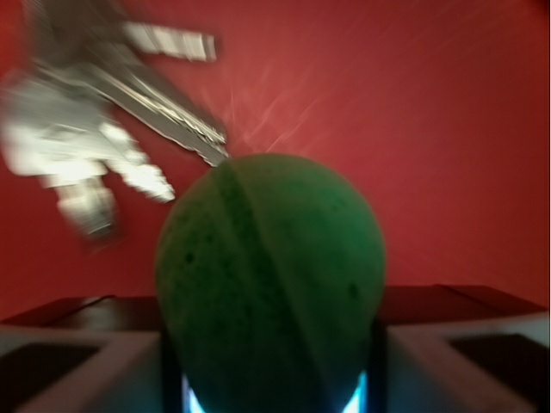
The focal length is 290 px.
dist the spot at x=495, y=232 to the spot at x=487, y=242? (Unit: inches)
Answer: 0.3 in
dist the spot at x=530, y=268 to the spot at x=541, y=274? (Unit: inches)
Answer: 0.6 in
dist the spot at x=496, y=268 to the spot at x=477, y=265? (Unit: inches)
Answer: 0.6 in
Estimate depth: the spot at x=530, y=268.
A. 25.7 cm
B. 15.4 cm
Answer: B.
